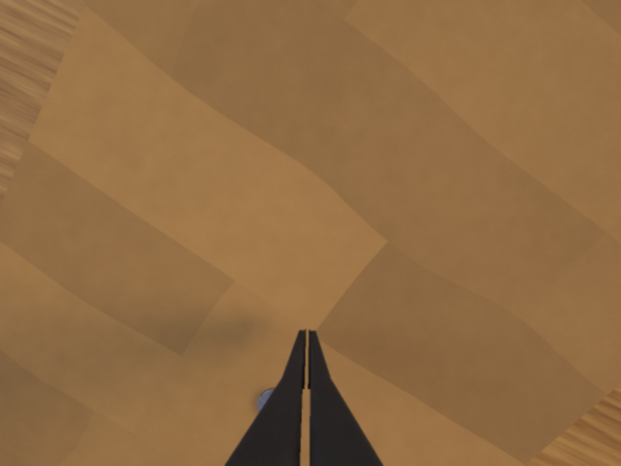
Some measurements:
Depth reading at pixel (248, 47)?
125 millimetres.
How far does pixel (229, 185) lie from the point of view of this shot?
138 millimetres.
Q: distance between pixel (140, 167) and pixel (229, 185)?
43 millimetres.
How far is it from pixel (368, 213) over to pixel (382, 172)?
19 millimetres.
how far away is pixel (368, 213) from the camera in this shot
137 millimetres.
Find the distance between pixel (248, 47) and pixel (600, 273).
184 millimetres.
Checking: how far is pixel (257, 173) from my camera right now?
136 millimetres.
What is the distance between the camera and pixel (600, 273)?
135 millimetres.
